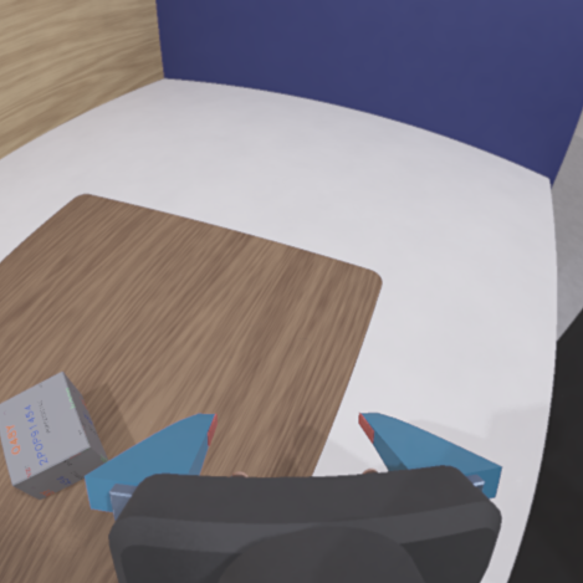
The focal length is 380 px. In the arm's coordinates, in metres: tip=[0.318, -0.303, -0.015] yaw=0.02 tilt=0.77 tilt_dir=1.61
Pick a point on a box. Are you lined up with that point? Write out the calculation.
Box: pixel (49, 438)
Where the gripper would land if lowered vertically: (284, 466)
Gap right in the picture: about -0.145 m
Gap up in the picture: about -0.004 m
Picture right, in the arm's axes = (cos(yaw), sin(yaw)) = (cos(0.02), sin(0.02)) = (1.000, 0.020)
Picture up, in the arm's axes = (-sin(yaw), cos(yaw)) = (-0.020, 1.000)
Move = gap right * picture right + gap up * picture up = -0.145 * (1.000, 0.020) + (-0.004) * (-0.020, 1.000) = (-0.145, -0.007) m
Goal = tip + move = (0.318, -0.303) + (-0.145, -0.007) = (0.173, -0.310) m
Distance to move = sqrt((-0.145)^2 + (-0.007)^2) = 0.145 m
Lined up (within 0.02 m)? 0.145 >= 0.02, so no
